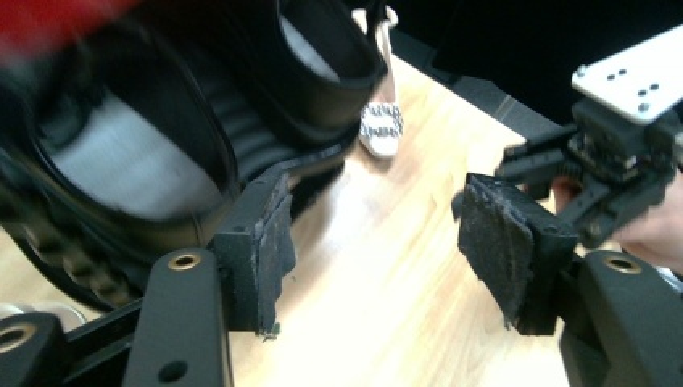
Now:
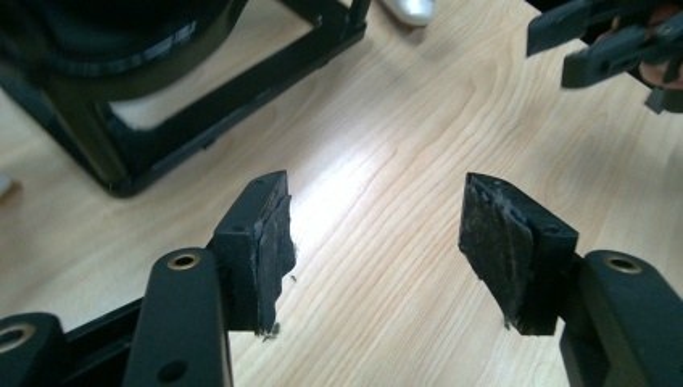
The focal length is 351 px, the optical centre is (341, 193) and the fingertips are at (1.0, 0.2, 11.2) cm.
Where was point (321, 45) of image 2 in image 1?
[309, 190]
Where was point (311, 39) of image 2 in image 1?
[301, 188]
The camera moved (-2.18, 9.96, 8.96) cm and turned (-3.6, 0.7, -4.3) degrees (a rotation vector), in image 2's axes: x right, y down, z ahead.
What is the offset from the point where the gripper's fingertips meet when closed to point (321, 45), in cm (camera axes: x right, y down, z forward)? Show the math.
Match in image 1: (309, 190)
Lens distortion: small
With the camera's turn undone = (309, 190) rotated by (3.6, -0.7, 4.3) degrees = (306, 165)
Shift in y = 165 - 45 = 120 px
Pixels from centre = 165 - 193 = -28 px
Depth = (focal length · move down - pixels from centre · move ahead) / shift = (351 · 9.96 - (-28) · 8.96) / 120 = (3495.96 - (-250.88)) / 120 = 3746.84 / 120 = 31.2 cm
Right of the camera = (x - centre x) · depth / focal length = (321 - 341) · 31.2 / 351 = -1.8 cm
Down from the camera = (y - centre y) · depth / focal length = (45 - 193) · 31.2 / 351 = -13.2 cm
From the fingertips = (right, down, depth) - fingertips = (-1.8, -13.2, 31.2) - (1.0, 0.2, 11.2) = (-2.8, -13.4, 20.0) cm
Between the fingers? no
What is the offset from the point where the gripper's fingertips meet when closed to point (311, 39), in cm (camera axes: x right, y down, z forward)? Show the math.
Match in image 1: (301, 188)
Lens distortion: small
With the camera's turn undone = (301, 188) rotated by (3.6, -0.7, 4.3) degrees = (298, 163)
Shift in y = 163 - 39 = 124 px
Pixels from centre = 163 - 193 = -30 px
Depth = (focal length · move down - pixels from centre · move ahead) / shift = (351 · 9.96 - (-30) · 8.96) / 124 = (3495.96 - (-268.8)) / 124 = 3764.76 / 124 = 30.4 cm
Right of the camera = (x - centre x) · depth / focal length = (311 - 341) · 30.4 / 351 = -2.6 cm
Down from the camera = (y - centre y) · depth / focal length = (39 - 193) · 30.4 / 351 = -13.3 cm
From the fingertips = (right, down, depth) - fingertips = (-2.6, -13.3, 30.4) - (1.0, 0.2, 11.2) = (-3.6, -13.5, 19.2) cm
Between the fingers? no
